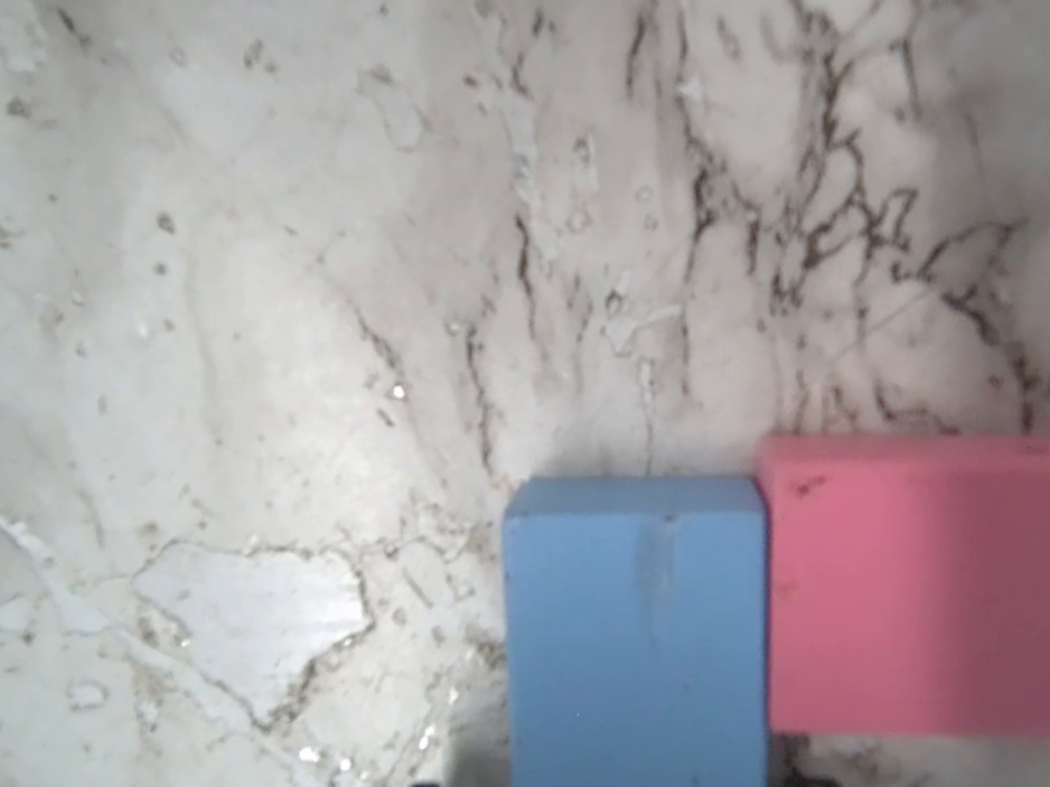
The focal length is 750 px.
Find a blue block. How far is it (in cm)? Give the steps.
Position in the image: (636, 560)
Endpoints: (512, 760), (767, 759)
Apparent size = √((767 - 512)² + (760 - 759)²) = 255 px
True size ≈ 2.8 cm
Distance = focal length · true size / apparent size = 750 · 2.8 / 255 = 8.2 cm
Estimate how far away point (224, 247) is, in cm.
9.5
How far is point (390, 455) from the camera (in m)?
0.097
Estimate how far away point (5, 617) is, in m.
0.103
